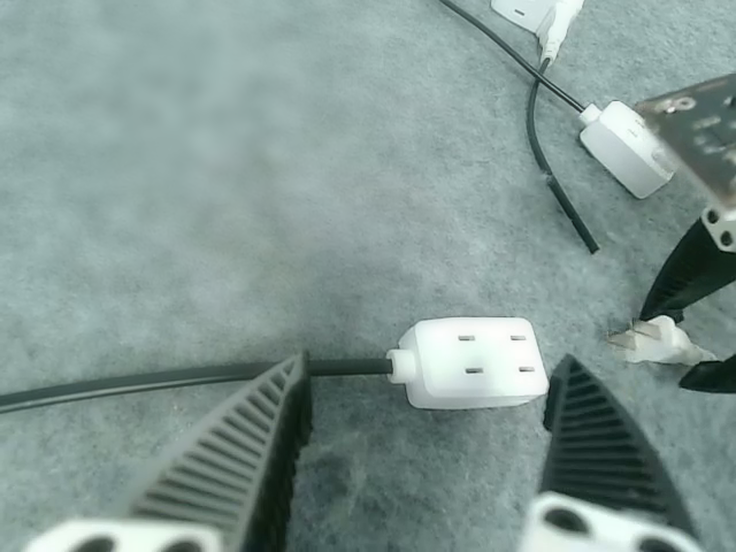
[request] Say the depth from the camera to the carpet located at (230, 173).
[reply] Seen from the camera, the carpet located at (230, 173) lies at a depth of 207mm.
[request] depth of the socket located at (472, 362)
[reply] The socket located at (472, 362) is at a depth of 178mm.
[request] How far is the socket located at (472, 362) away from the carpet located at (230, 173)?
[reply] Taking depth into account, the socket located at (472, 362) and the carpet located at (230, 173) are 119mm apart.
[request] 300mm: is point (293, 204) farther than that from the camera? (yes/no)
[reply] no
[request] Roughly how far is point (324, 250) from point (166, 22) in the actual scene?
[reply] Point (324, 250) and point (166, 22) sit about 133mm from each other.
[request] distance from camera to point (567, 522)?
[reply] Measured from the camera, point (567, 522) is 77mm away.
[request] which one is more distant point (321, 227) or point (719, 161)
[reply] Of the two, point (321, 227) and point (719, 161), the farther is point (321, 227).
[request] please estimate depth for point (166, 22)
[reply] Seen from the camera, point (166, 22) lies at a depth of 236mm.
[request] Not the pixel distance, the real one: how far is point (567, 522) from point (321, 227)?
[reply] The distance from point (567, 522) to point (321, 227) is 151mm.
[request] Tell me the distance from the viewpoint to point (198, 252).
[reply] The distance from the camera to point (198, 252) is 187mm.
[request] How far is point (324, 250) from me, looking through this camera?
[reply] The camera depth at point (324, 250) is 204mm.
